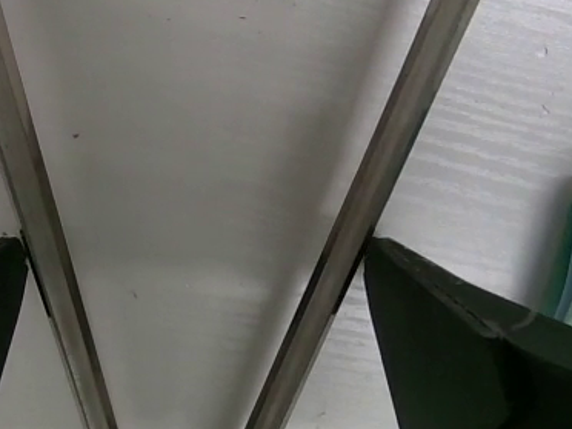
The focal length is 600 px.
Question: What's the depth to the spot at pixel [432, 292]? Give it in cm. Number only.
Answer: 11.0

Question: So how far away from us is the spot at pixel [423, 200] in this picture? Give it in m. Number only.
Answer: 0.151

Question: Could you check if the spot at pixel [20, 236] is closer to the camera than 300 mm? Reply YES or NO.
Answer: YES

